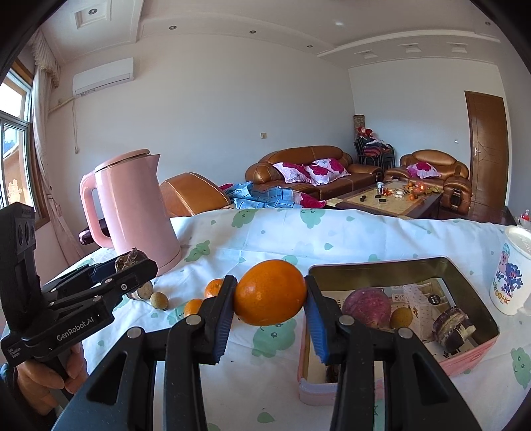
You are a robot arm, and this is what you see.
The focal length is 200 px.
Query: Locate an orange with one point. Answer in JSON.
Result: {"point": [269, 292]}
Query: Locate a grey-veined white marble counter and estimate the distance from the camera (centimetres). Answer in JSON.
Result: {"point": null, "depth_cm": null}
